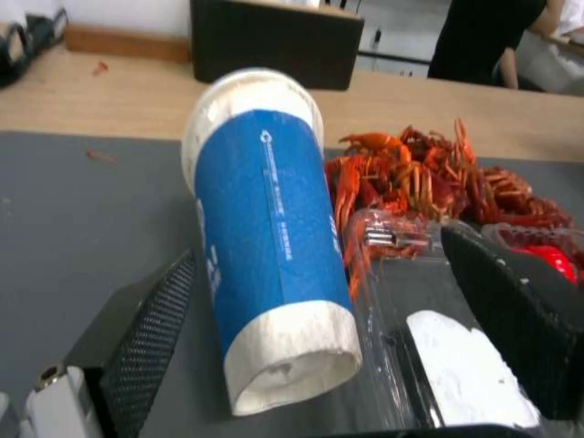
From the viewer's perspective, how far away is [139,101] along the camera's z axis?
1.044 feet

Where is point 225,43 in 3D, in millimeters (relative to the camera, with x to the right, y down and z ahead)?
(-77, -162, 354)

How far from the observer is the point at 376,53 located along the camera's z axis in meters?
2.606

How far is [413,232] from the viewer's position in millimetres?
195

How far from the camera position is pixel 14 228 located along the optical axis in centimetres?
18.3

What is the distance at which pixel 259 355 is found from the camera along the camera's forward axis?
0.106 m

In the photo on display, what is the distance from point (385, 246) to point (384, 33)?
2759mm

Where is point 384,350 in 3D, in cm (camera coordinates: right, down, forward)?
(5.1, 5.2, 16.1)

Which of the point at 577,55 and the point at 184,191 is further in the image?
the point at 577,55

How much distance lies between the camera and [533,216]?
0.775 feet

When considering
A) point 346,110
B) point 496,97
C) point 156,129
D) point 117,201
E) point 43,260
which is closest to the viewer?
point 43,260

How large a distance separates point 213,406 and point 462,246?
0.116 m

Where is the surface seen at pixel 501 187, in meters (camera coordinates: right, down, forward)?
(0.196, -0.025, 0.272)

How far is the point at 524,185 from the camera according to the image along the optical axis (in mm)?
270

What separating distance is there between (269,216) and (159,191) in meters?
0.140

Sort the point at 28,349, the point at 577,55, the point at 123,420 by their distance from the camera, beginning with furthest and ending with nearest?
1. the point at 577,55
2. the point at 28,349
3. the point at 123,420

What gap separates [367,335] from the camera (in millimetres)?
167

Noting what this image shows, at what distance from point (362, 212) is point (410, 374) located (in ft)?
0.266

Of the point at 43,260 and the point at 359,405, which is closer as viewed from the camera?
the point at 359,405

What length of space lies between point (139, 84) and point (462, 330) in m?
0.369

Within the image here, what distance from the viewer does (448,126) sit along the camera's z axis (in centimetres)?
41.7

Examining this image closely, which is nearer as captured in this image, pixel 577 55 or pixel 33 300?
pixel 33 300

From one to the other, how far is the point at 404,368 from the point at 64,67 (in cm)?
42.5
